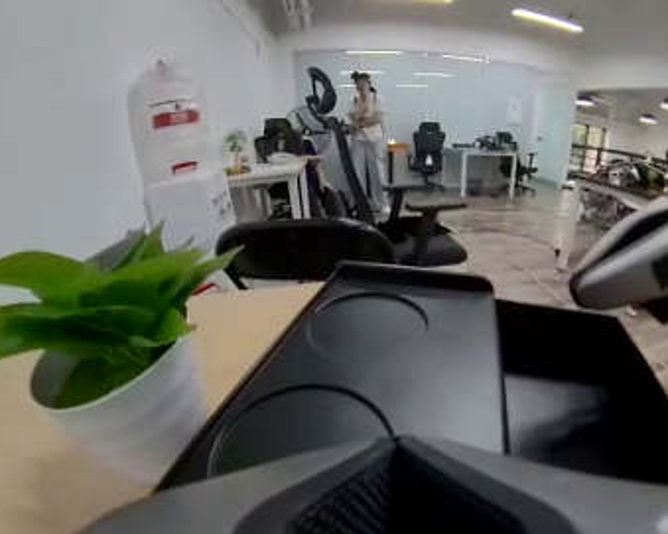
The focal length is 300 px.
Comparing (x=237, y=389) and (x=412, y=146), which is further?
(x=412, y=146)

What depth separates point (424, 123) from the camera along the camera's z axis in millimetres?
4083

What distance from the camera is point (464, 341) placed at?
0.554ft

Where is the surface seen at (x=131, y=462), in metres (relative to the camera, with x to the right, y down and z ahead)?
(-0.120, 0.106, 0.135)

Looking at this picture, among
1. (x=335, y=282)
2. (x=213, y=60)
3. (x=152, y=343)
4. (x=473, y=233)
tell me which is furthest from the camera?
(x=473, y=233)

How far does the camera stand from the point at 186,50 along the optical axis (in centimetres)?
151.7

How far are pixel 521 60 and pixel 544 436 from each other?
5.531 meters

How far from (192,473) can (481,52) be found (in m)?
5.383

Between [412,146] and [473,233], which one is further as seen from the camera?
[412,146]

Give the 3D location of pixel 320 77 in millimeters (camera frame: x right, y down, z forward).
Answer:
(-72, -732, 1069)

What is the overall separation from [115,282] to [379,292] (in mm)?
175

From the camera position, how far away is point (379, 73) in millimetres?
3973

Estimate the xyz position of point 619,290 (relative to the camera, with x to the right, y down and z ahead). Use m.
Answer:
(0.164, 0.010, 0.124)

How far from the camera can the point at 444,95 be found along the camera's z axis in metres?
3.992

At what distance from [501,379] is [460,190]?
476.0 cm

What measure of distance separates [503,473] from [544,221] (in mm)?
3741

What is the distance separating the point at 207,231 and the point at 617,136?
5.648 meters

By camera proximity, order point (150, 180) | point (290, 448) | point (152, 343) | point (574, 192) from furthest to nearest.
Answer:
point (574, 192) → point (150, 180) → point (152, 343) → point (290, 448)

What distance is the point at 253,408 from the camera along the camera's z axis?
5.46 inches

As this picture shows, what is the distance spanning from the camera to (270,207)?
3.365m

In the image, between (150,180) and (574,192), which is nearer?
(150,180)

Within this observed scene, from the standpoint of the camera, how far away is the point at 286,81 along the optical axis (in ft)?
13.493

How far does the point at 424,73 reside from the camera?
12.806 feet
